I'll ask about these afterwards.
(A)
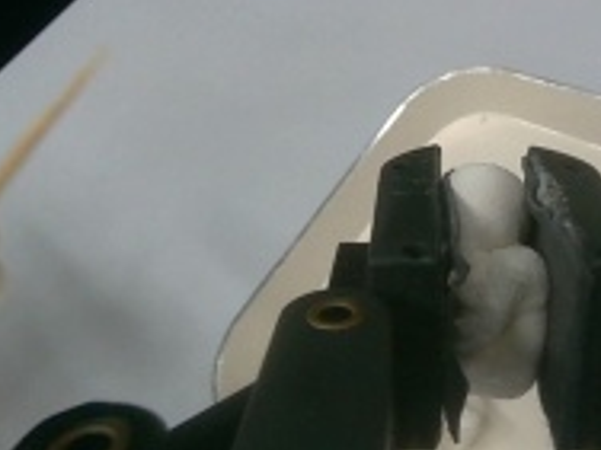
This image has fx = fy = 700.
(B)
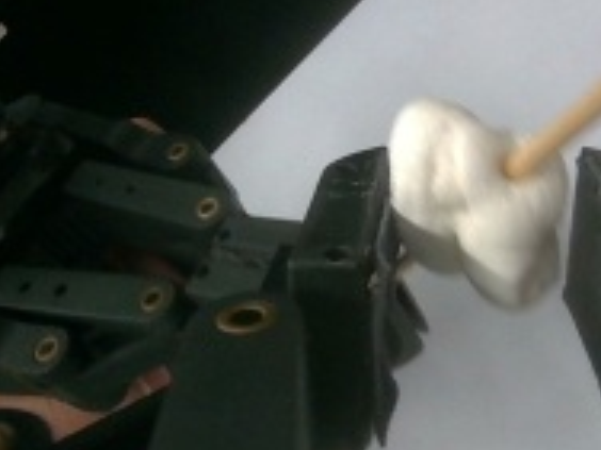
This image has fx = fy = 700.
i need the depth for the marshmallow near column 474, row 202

In this image, the depth of the marshmallow near column 474, row 202 is roughly 103 mm.

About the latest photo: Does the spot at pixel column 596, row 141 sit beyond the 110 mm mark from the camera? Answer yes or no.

yes

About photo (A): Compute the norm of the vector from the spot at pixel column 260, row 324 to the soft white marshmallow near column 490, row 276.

In the real scene, the spot at pixel column 260, row 324 and the soft white marshmallow near column 490, row 276 are separated by 160 mm, point to point.

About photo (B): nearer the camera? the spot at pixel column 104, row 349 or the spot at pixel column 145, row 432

Between the spot at pixel column 104, row 349 and the spot at pixel column 145, row 432, the lens is nearest to the spot at pixel column 145, row 432.

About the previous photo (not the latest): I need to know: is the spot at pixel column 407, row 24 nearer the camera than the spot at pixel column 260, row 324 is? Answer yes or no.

no

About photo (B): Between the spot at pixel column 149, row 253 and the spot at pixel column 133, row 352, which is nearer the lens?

Between the spot at pixel column 133, row 352 and the spot at pixel column 149, row 253, the one that comes first in depth is the spot at pixel column 133, row 352.

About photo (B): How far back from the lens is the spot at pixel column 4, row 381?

The spot at pixel column 4, row 381 appears at a camera distance of 175 mm.

